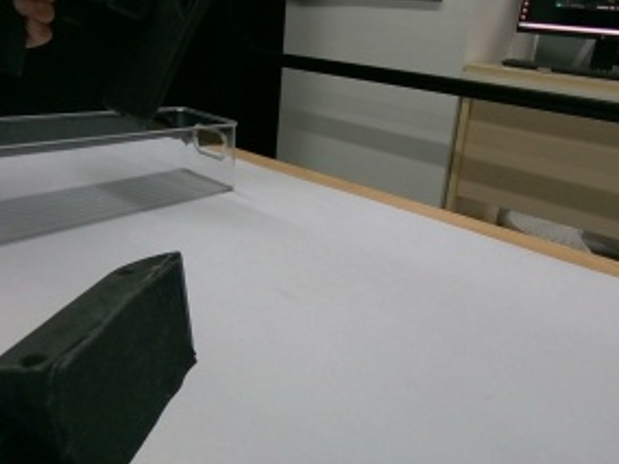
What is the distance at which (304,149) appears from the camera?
1916 millimetres

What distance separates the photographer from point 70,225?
416mm

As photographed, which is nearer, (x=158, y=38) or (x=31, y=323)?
(x=31, y=323)

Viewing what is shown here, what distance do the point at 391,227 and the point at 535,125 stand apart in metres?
1.120

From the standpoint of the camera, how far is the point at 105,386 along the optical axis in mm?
69

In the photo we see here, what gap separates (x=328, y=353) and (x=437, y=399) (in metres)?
0.067

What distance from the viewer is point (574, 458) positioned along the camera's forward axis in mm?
202

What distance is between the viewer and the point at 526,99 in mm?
1049

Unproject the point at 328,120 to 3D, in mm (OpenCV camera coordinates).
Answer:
(76, -418, 1797)

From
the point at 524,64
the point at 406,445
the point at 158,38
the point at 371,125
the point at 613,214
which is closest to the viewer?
the point at 406,445

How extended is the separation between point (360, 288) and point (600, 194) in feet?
4.100

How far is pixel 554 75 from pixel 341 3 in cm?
75.5

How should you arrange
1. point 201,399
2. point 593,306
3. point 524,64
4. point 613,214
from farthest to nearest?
point 524,64 → point 613,214 → point 593,306 → point 201,399

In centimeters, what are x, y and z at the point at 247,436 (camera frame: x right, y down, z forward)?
(-2.7, 9.2, 21.5)

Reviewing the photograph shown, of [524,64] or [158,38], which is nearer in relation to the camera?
[158,38]

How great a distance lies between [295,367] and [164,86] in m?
0.298

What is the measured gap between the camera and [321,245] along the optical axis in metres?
0.412

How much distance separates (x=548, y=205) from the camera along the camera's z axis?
1.392 m

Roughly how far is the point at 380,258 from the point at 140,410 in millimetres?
326

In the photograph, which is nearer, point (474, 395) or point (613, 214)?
point (474, 395)

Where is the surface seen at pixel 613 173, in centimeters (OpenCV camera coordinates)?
(86.2, -16.8, 124.5)

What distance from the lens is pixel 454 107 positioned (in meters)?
1.466

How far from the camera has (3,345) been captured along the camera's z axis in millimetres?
271
